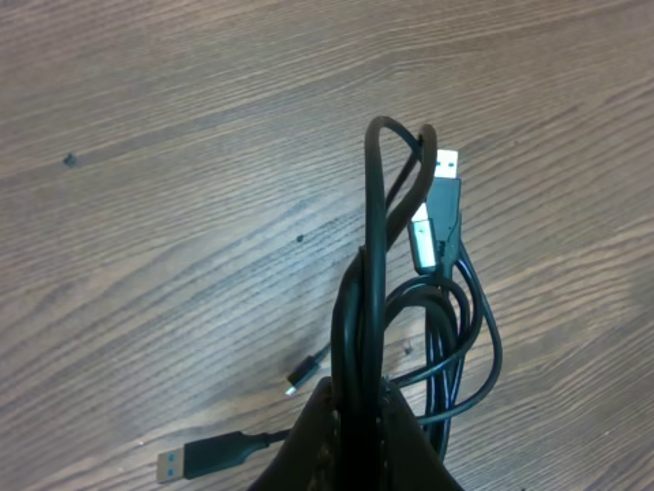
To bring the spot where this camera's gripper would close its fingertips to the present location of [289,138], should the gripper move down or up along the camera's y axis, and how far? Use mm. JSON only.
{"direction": "up", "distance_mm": 121}

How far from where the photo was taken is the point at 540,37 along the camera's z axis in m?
0.41

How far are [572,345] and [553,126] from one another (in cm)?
19.6

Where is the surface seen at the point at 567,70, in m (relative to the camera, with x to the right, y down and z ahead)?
(0.229, -0.167, 0.401)

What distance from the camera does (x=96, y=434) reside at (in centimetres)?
30.9

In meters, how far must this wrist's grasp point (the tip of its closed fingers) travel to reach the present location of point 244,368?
0.24

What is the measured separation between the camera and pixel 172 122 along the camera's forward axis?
0.36 metres

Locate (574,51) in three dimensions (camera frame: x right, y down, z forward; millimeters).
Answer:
(240, -189, 407)

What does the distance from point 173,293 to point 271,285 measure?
0.07 metres

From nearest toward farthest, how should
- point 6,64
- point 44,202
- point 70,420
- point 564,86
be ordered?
point 70,420, point 44,202, point 6,64, point 564,86

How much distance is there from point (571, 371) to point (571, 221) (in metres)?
0.13

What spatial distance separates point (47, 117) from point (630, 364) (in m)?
0.50

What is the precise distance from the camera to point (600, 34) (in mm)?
414

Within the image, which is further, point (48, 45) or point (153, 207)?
point (48, 45)

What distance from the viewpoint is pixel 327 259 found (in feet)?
1.13

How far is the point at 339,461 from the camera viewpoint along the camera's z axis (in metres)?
0.08

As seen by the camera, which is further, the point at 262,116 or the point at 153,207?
the point at 262,116

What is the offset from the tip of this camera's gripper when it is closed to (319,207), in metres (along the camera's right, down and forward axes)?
(-0.013, -0.064, 0.260)

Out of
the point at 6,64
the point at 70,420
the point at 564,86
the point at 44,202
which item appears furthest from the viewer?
the point at 564,86

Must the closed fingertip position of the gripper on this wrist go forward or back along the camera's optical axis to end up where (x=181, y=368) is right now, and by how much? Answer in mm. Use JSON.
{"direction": "forward", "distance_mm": 226}

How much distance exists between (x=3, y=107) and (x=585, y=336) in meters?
0.49

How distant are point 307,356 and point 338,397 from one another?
0.24 metres

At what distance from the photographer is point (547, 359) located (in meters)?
0.34

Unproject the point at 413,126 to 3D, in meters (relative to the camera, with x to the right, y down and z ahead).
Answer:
(0.075, -0.103, 0.377)

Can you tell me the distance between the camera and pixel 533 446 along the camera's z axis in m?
0.32

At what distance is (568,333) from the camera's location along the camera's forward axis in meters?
0.34

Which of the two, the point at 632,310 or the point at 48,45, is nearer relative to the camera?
the point at 632,310
